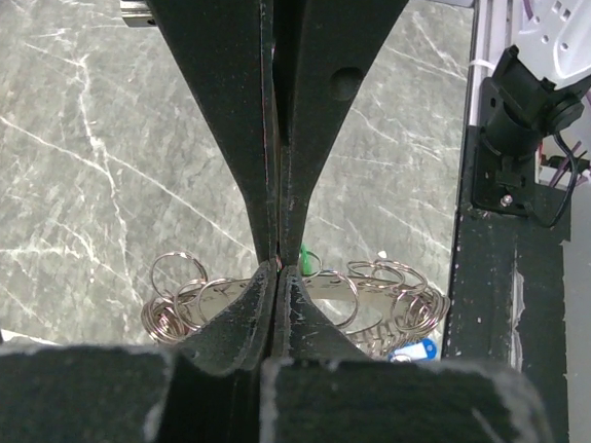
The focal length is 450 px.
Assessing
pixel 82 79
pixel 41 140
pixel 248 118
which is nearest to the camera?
pixel 248 118

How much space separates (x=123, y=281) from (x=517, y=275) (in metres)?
0.412

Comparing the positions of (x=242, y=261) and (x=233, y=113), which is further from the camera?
(x=242, y=261)

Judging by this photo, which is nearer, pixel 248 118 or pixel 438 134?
pixel 248 118

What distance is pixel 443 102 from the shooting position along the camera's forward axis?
574 mm

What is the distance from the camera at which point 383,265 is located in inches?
17.59

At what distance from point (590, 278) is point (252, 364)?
51.2 centimetres

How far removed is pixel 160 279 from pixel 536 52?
420 mm

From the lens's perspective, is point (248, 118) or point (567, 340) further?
point (567, 340)

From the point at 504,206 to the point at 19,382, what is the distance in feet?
1.736

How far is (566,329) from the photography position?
1.451 ft

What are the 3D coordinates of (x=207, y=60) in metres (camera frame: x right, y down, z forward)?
(-0.018, -0.032, 0.089)

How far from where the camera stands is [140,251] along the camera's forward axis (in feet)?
1.558

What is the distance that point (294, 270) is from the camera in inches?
5.36

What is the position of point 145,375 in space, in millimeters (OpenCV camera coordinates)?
(-11, 11, 33)

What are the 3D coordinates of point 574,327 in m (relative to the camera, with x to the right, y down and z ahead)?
(0.283, 0.107, 0.443)

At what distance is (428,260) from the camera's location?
0.476 metres

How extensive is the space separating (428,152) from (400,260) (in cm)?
14.9

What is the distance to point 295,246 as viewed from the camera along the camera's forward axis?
0.142 m

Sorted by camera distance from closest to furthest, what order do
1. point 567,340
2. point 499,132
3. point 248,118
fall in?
point 248,118, point 567,340, point 499,132

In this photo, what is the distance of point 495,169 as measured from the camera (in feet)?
1.689

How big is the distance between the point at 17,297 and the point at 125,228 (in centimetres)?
12.4

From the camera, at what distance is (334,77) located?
9.8cm
